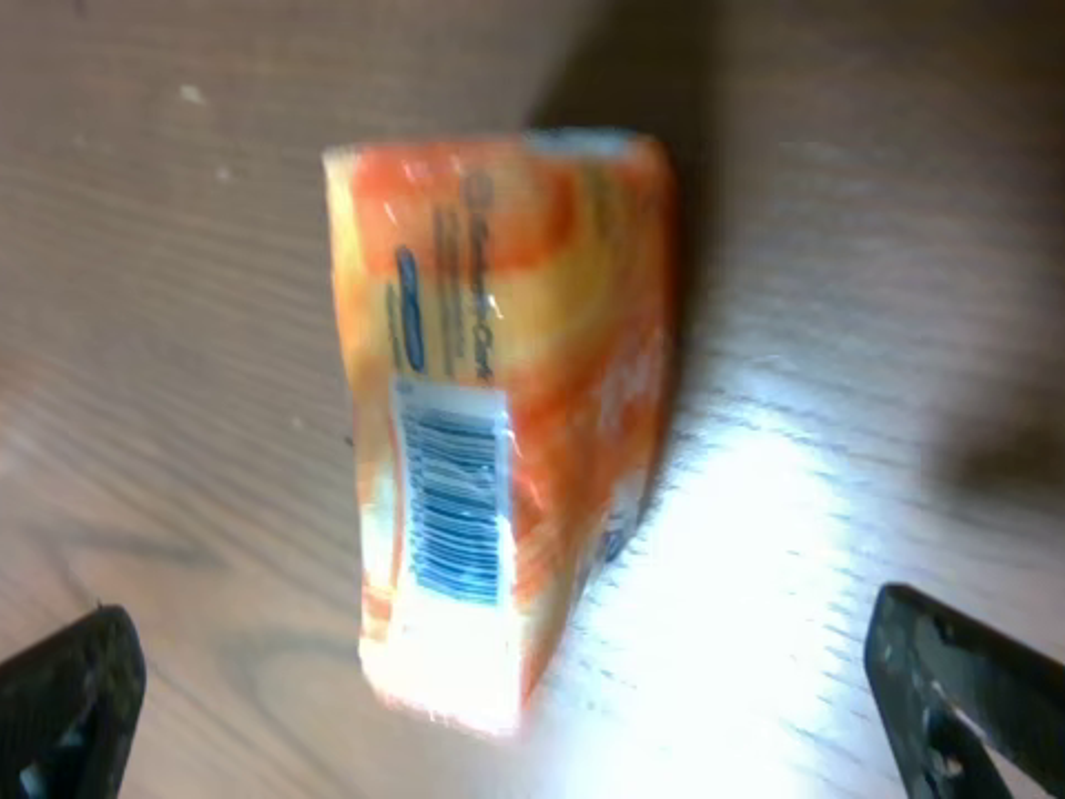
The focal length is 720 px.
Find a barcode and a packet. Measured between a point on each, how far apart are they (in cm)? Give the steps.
Barcode: at (453, 418), depth ≈ 8.2 cm
Packet: at (502, 234), depth ≈ 7.5 cm
Offset across the image ≈ 2.0 cm
Depth offset = 8.2 − 7.5 = 0.7 cm
Distance = √(offset across the image² + depth offset²) = √(2.0² + 0.7²) = 2.1 cm
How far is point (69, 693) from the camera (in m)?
0.080
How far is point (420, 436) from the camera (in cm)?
8.5
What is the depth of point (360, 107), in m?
0.132
